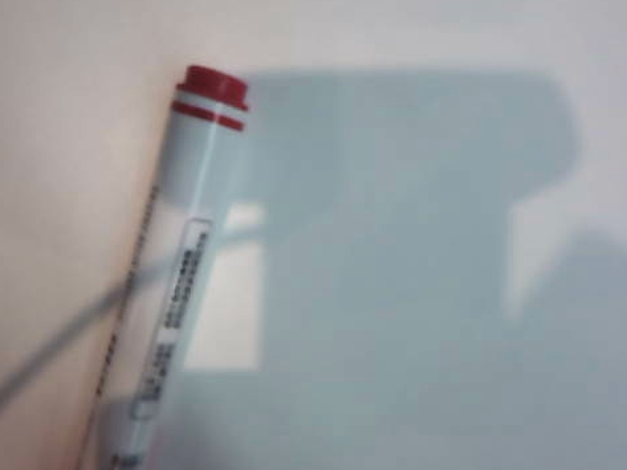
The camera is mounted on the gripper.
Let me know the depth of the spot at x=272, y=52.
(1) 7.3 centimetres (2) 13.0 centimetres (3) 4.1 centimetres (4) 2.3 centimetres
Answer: (2) 13.0 centimetres
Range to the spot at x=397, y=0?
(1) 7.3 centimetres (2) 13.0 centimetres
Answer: (2) 13.0 centimetres
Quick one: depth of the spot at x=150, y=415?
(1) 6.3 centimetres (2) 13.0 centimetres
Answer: (2) 13.0 centimetres
